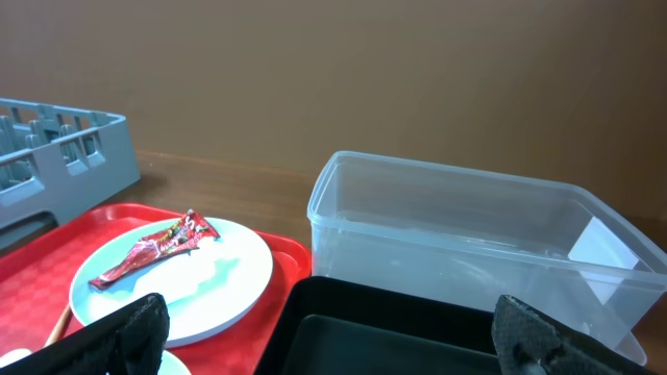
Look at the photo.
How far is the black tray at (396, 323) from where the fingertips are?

24.7cm

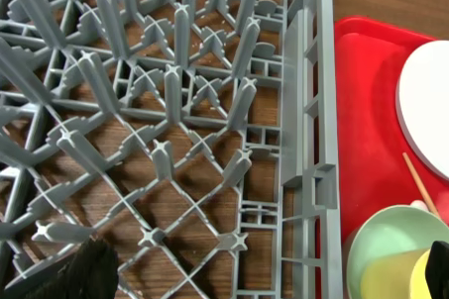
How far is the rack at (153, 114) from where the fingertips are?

21.5cm

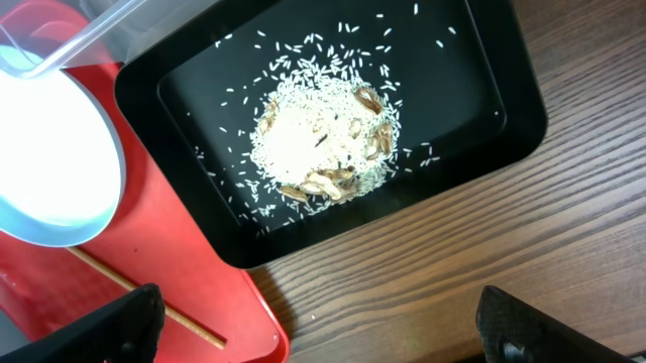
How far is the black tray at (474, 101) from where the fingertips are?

21.9cm

